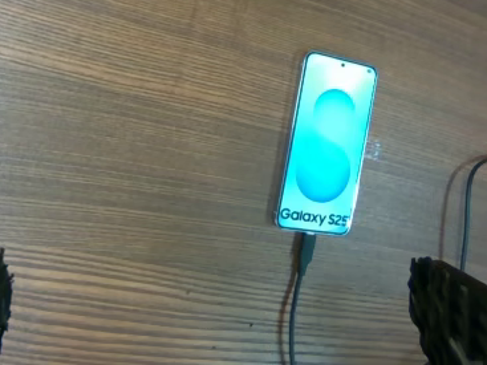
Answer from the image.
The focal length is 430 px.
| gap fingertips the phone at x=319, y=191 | 27 centimeters |
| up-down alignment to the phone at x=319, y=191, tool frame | down by 13 centimeters |
